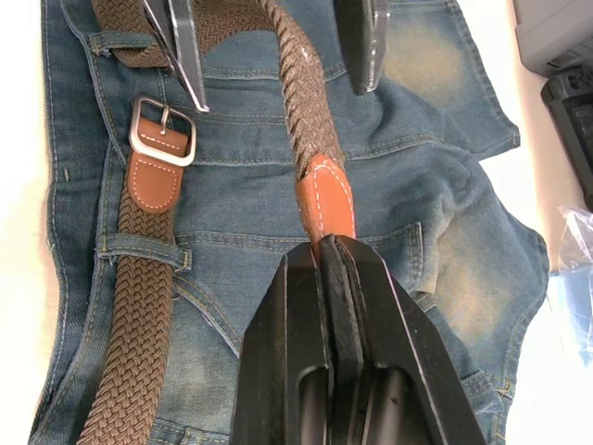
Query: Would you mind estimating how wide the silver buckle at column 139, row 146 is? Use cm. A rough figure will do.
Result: 4 centimeters.
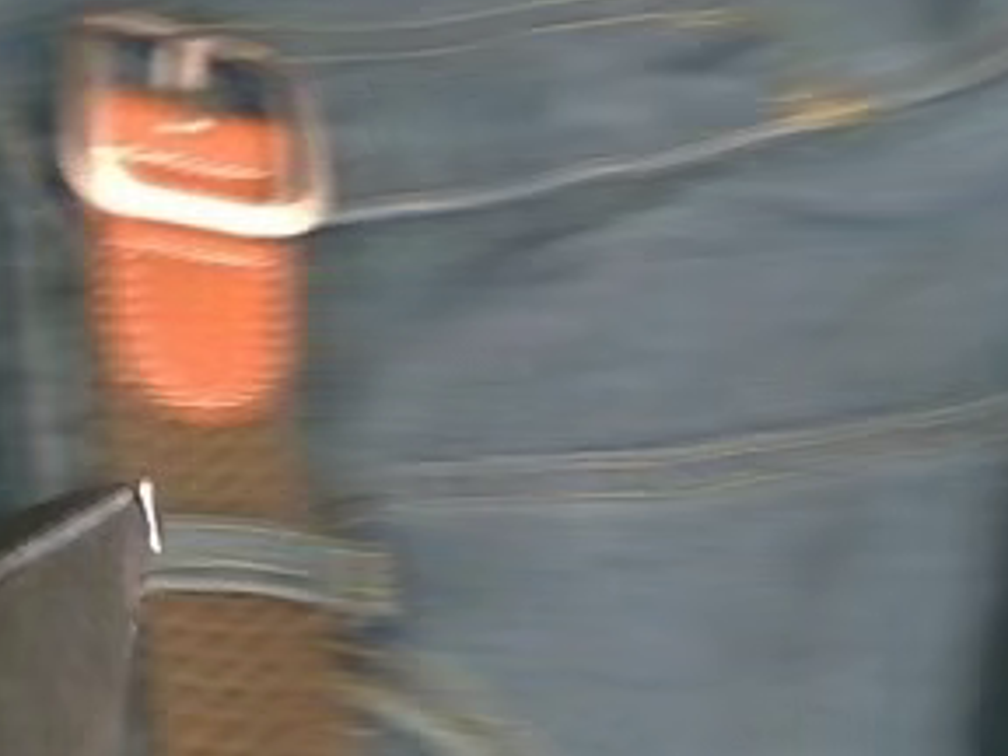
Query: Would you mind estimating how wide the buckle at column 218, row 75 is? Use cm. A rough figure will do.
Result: 5 centimeters.
